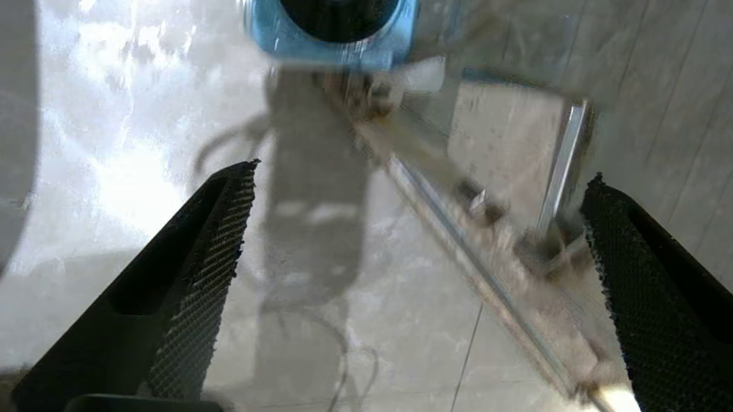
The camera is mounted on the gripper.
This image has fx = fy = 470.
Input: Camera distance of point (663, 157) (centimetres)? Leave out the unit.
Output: 60.9
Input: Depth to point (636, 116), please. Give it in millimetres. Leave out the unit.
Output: 570
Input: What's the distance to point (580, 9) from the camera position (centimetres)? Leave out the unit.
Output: 50.4
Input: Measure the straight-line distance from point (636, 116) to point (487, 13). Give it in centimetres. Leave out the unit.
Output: 24.3
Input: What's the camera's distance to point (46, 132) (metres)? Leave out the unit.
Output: 0.421
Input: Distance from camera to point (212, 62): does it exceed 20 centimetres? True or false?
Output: true
